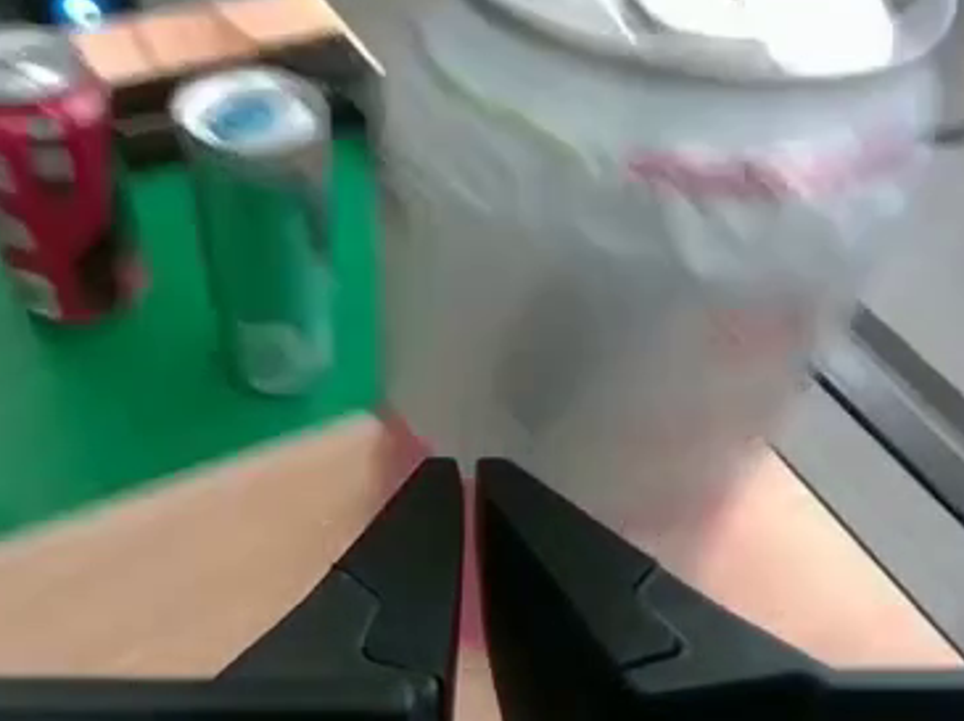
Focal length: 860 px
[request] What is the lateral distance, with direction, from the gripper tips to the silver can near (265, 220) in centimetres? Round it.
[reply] Measured left/right from the fingertips, the silver can near (265, 220) sits 6 centimeters left.
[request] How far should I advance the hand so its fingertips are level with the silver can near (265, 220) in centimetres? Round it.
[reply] The forward offset of the silver can near (265, 220) from the gripper's fingertips along the tool axis is 22 centimeters.
